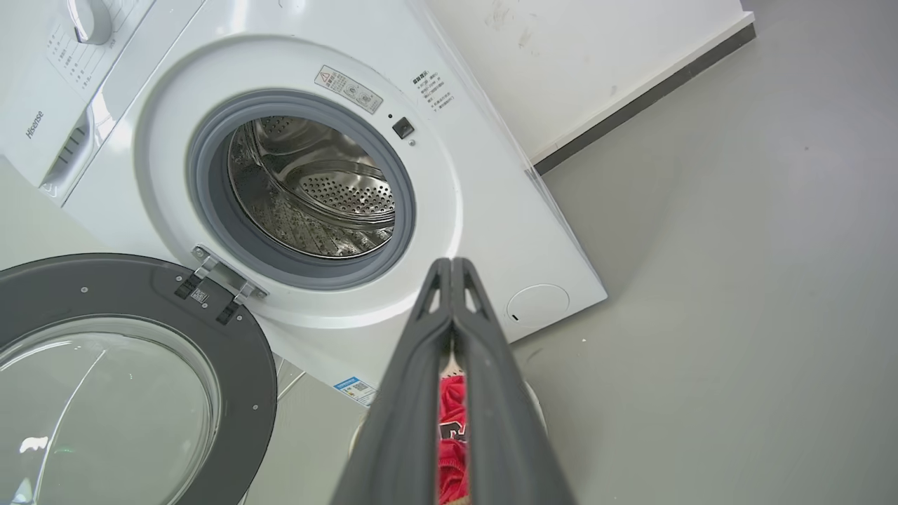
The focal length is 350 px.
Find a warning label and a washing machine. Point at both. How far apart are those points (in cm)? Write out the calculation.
Warning label: at (332, 79), depth ≈ 42.4 cm
Washing machine: at (266, 139), depth ≈ 84.8 cm
Gap in the image plane ≈ 30.6 cm
Depth gap = 84.8 - 42.4 = 42.4 cm
Total distance = sqrt(gap in the image plane^2 + depth gap^2) = sqrt(30.6^2 + 42.4^2) = 52.3 cm
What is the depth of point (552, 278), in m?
0.593
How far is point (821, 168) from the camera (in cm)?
55.0
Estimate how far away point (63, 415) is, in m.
0.420
